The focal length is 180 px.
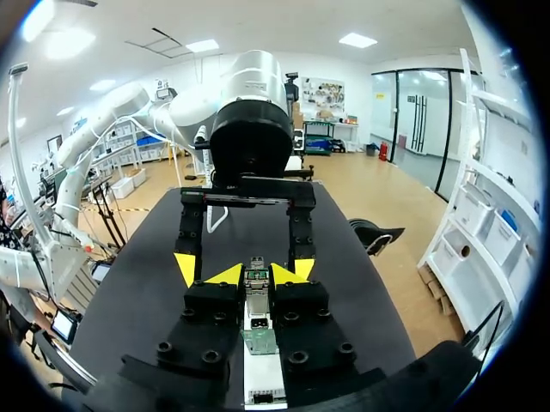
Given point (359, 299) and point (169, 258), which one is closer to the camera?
point (359, 299)

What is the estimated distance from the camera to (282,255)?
41.3 centimetres

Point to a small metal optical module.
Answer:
[256, 276]

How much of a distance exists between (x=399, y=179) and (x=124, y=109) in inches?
141.54

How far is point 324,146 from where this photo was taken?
11.951 feet

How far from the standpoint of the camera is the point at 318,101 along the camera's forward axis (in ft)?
11.662

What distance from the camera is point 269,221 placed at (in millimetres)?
527

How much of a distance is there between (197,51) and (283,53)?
1.965 meters

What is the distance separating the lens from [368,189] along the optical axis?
2288 millimetres

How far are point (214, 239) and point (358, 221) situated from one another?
3.135 ft

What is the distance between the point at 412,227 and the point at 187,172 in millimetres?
3402

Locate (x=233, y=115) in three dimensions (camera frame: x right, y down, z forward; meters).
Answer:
(-0.022, -0.062, 0.121)

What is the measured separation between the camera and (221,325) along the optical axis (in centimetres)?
6.2

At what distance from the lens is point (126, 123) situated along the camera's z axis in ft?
11.827

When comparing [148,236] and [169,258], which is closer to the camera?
[169,258]

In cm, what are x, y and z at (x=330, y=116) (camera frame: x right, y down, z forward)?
(154.9, -194.7, 367.8)

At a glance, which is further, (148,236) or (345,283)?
(148,236)

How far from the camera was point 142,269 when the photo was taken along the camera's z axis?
35.4cm
